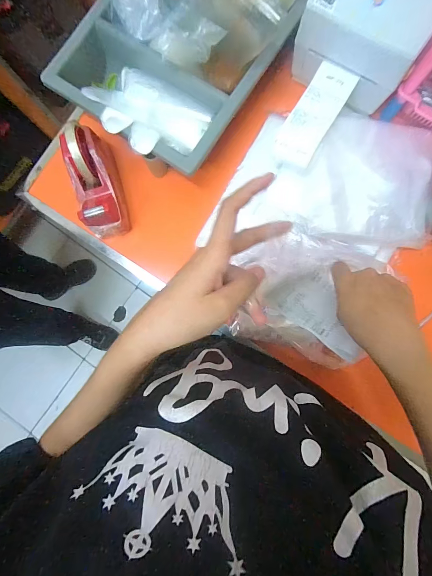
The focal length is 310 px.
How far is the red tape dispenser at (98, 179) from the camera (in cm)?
50.0
